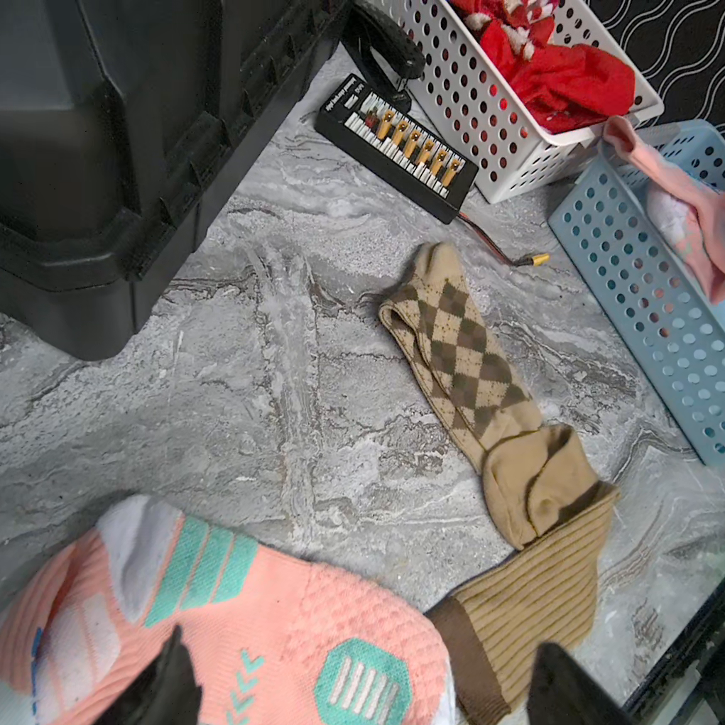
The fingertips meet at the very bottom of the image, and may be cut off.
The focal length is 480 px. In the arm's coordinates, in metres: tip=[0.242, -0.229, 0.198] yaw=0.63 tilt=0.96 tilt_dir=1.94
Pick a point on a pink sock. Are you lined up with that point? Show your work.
Pink sock: at (283, 662)
Where the gripper would land, going straight down: (248, 657)
Error right in the picture: about 0.018 m
Error up in the picture: about -0.003 m
Picture right, in the arm's axes = (cos(yaw), sin(yaw)) = (cos(0.63), sin(0.63)) = (0.808, 0.589)
Picture up, in the arm's axes = (-sin(yaw), cos(yaw)) = (-0.589, 0.808)
Move = error right * picture right + error up * picture up = 0.018 * (0.808, 0.589) + (-0.003) * (-0.589, 0.808) = (0.016, 0.008) m
Target = tip + move = (0.242, -0.229) + (0.016, 0.008) = (0.258, -0.221) m
Distance to move = sqrt(0.016^2 + 0.008^2) = 0.018 m
Lined up (within 0.02 m)? 0.018 < 0.02, so yes
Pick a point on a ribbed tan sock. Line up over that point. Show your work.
Ribbed tan sock: at (530, 613)
Where the gripper would land, going straight down: (248, 657)
Error right in the picture: about 0.181 m
Error up in the picture: about 0.023 m
Picture right, in the arm's axes = (cos(yaw), sin(yaw)) = (cos(0.63), sin(0.63)) = (0.808, 0.589)
Picture up, in the arm's axes = (-sin(yaw), cos(yaw)) = (-0.589, 0.808)
Move = error right * picture right + error up * picture up = 0.181 * (0.808, 0.589) + 0.023 * (-0.589, 0.808) = (0.133, 0.125) m
Target = tip + move = (0.242, -0.229) + (0.133, 0.125) = (0.375, -0.104) m
Distance to move = sqrt(0.133^2 + 0.125^2) = 0.183 m
Lined up before moving (within 0.02 m)? 0.183 >= 0.02, so no
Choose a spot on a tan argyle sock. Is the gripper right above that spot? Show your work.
Tan argyle sock: at (469, 371)
Where the gripper would land, going straight down: (248, 657)
Error right in the picture: about 0.148 m
Error up in the picture: about 0.182 m
Picture right, in the arm's axes = (cos(yaw), sin(yaw)) = (cos(0.63), sin(0.63)) = (0.808, 0.589)
Picture up, in the arm's axes = (-sin(yaw), cos(yaw)) = (-0.589, 0.808)
Move = error right * picture right + error up * picture up = 0.148 * (0.808, 0.589) + 0.182 * (-0.589, 0.808) = (0.012, 0.234) m
Target = tip + move = (0.242, -0.229) + (0.012, 0.234) = (0.254, 0.005) m
Distance to move = sqrt(0.012^2 + 0.234^2) = 0.234 m
Lined up (within 0.02 m)? 0.234 >= 0.02, so no
